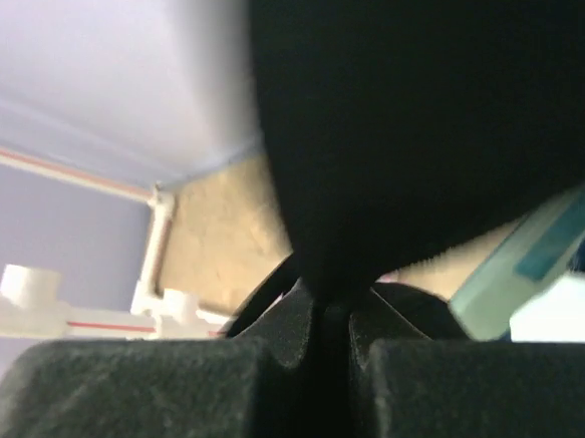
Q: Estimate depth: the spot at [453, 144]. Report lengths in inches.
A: approx. 3.7 inches
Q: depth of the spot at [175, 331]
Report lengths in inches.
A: approx. 18.6 inches
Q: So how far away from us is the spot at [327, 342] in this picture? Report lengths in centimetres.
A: approx. 8.3 centimetres
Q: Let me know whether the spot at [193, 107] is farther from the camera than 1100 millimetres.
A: no
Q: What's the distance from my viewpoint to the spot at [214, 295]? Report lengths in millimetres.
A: approx. 713 millimetres
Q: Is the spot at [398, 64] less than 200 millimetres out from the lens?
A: yes
